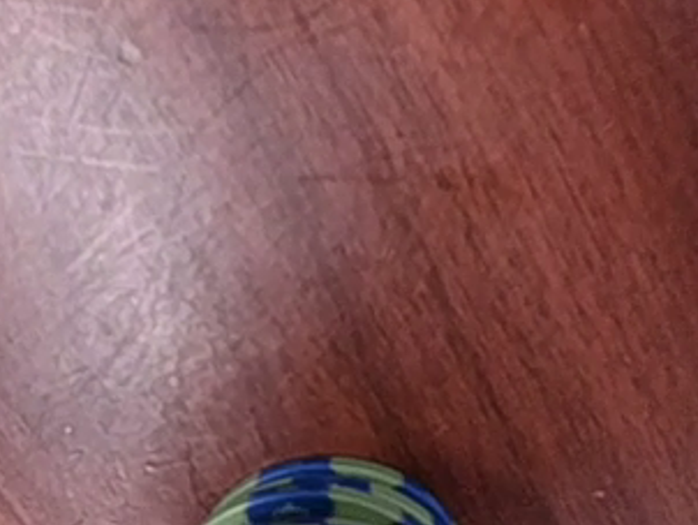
Taking depth into account, the spot at pixel <382, 190> and the spot at pixel <218, 424> are 4 cm apart.
Seen from the camera, the spot at pixel <82, 72> lies at a depth of 9 cm.
The depth of the spot at pixel <428, 521> is 10 cm.
The camera sees the spot at pixel <382, 190> at a depth of 10 cm.
The picture puts the spot at pixel <61, 153> at a depth of 10 cm.
From the lens, the spot at pixel <410, 121> is about 9 cm away.
The scene depth at the spot at pixel <664, 292> is 10 cm.
The distance from the camera to the spot at pixel <218, 424> is 10 cm.
